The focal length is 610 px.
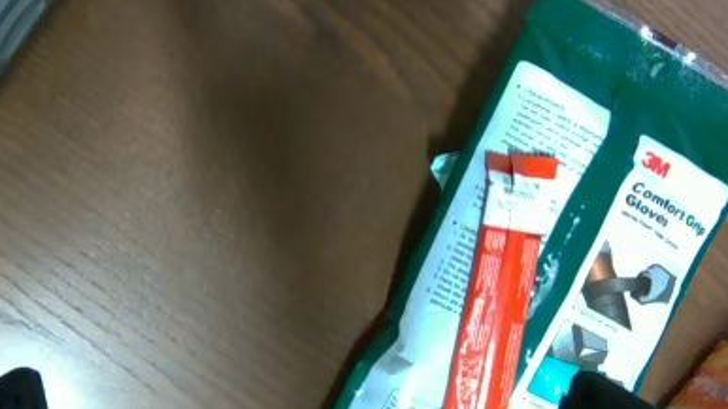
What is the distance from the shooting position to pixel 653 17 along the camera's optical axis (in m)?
0.353

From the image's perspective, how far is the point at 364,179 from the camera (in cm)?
29.8

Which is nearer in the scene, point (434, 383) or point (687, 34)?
point (434, 383)

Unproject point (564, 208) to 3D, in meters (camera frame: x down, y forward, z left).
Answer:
(0.001, 0.284, -0.089)

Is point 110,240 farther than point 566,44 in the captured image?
No

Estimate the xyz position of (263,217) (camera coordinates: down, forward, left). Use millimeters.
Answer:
(6, 281, 47)

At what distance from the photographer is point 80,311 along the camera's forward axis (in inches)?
10.04

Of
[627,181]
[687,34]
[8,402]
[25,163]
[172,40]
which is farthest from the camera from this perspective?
[687,34]

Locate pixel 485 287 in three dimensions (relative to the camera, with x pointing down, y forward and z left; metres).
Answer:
(0.036, 0.275, -0.052)

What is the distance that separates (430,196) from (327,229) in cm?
5.5

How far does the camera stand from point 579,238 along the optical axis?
0.287 metres

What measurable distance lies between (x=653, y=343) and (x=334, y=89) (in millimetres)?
194

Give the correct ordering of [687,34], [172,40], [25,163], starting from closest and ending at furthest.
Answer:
1. [25,163]
2. [172,40]
3. [687,34]

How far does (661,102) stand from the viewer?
0.294 meters

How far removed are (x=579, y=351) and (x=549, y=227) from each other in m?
0.061

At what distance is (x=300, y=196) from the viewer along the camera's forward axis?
28.7 cm

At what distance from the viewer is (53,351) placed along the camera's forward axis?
0.825 ft

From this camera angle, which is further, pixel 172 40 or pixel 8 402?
pixel 172 40

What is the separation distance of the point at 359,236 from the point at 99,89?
0.450 feet

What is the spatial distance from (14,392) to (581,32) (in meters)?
0.268

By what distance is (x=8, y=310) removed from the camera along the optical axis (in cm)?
24.6

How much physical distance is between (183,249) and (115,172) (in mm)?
46

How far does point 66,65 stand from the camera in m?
0.254
